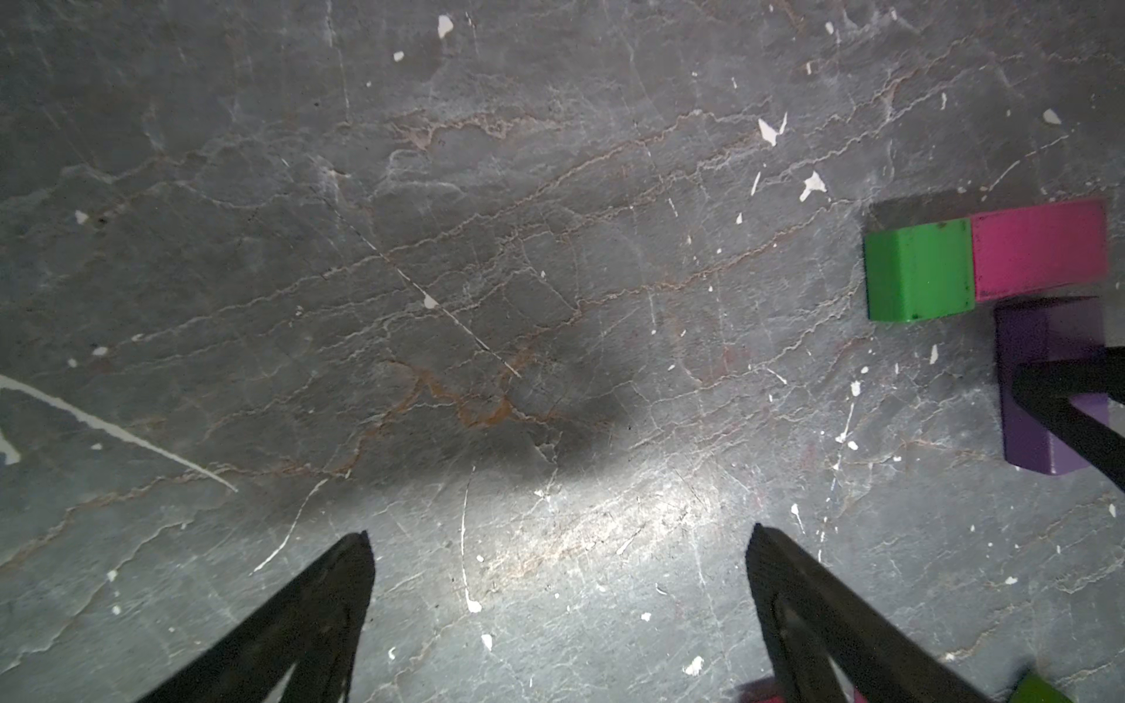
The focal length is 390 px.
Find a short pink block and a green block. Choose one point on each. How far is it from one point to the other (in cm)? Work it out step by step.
Short pink block: pixel (1021, 240), depth: about 13.9 cm
Green block: pixel (916, 259), depth: about 13.3 cm
Gap across the image: about 4.4 cm
Depth gap = 13.9 - 13.3 = 0.6 cm
Total distance = sqrt(gap across the image^2 + depth gap^2) = sqrt(4.4^2 + 0.6^2) = 4.4 cm
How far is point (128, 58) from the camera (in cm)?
10.8
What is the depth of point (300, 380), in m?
0.12
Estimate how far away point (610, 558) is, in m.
0.14
